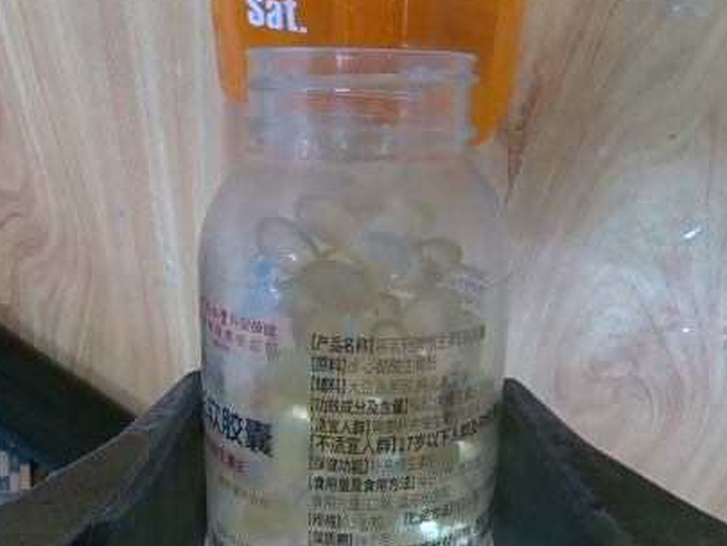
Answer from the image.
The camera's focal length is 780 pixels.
the point at (27, 439) or the point at (338, 78) nearer to camera
Format: JSON Answer: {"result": "point at (338, 78)"}
Report the depth value at the point at (417, 543). [centimeters] No need to be exact. Format: JSON Answer: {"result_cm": 11}
From this vantage point, how far off is the point at (684, 431) in centimeters? No need to be exact. Format: JSON Answer: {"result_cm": 19}
Tell me how far into the scene the point at (288, 151) sits, measured from the camera. [centimeters] No need to be exact. Format: JSON Answer: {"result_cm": 11}
